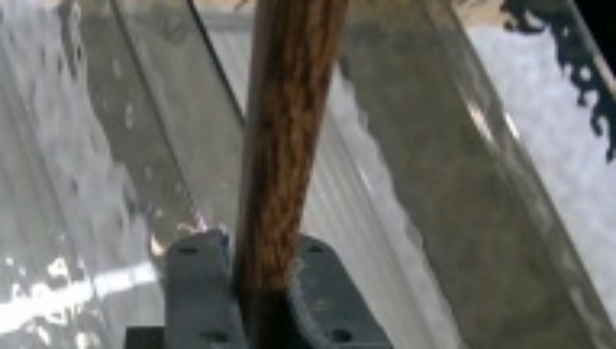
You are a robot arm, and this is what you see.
Query: how far away is the chopstick located at column 295, row 59 from the camera in this shot
Options: 299 mm | 143 mm | 33 mm | 68 mm
Result: 68 mm
Query: What's the z-distance of pixel column 53, row 269 from the camera?
Options: 248 mm | 495 mm | 175 mm | 350 mm
Result: 248 mm
Query: Compute the norm of the vector from the chopstick located at column 295, row 59 to pixel column 566, row 40.
Options: 473 mm | 966 mm | 1971 mm | 4023 mm
Result: 473 mm
Query: depth of pixel column 378, row 143 relative to pixel column 285, row 147, how much more
Options: 966 mm | 330 mm | 565 mm
Result: 330 mm
Query: In the actual world, pixel column 482, row 273 is how far from pixel column 53, row 269?
Options: 219 mm | 125 mm
Result: 219 mm
Query: Need depth of pixel column 566, row 40 from the camera.
Options: 505 mm | 944 mm | 1765 mm
Result: 505 mm
Query: What depth would a depth sensor at the camera report for pixel column 362, row 256?
Options: 775 mm | 372 mm | 1615 mm
Result: 372 mm
